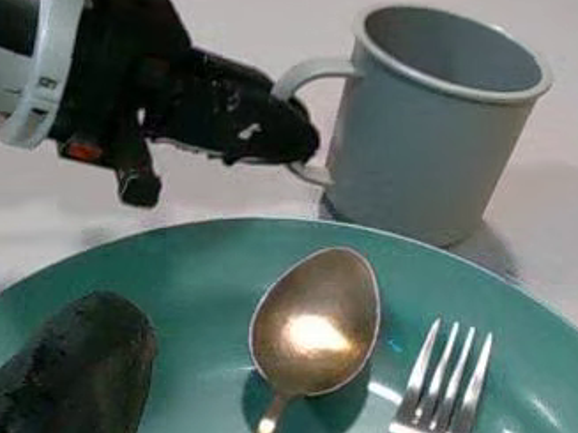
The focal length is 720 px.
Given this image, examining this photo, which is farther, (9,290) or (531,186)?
(531,186)

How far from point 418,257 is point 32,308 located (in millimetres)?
129

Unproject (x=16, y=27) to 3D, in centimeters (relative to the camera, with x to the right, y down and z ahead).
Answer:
(-7.7, -5.3, 21.0)

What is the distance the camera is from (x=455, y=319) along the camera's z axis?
9.49 inches

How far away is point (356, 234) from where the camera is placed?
0.849 feet

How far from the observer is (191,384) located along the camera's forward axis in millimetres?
229

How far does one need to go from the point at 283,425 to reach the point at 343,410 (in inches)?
0.79

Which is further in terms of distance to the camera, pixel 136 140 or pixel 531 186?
pixel 531 186

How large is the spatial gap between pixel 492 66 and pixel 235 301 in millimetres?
155

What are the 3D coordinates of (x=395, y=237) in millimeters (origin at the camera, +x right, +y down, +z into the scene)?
(38, 8, 257)

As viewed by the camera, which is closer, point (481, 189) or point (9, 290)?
point (9, 290)

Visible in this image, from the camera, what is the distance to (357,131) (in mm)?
281

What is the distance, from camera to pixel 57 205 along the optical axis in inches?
12.17

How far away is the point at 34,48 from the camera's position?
0.697 ft

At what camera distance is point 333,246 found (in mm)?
257

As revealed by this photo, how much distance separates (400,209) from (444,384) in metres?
0.084

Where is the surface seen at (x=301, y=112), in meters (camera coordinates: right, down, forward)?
(0.005, -0.038, 0.266)

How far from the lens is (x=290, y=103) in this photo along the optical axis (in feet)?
0.871

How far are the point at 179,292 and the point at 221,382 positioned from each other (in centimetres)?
3.4

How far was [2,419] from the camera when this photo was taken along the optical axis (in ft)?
0.219

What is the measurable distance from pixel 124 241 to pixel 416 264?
0.332ft
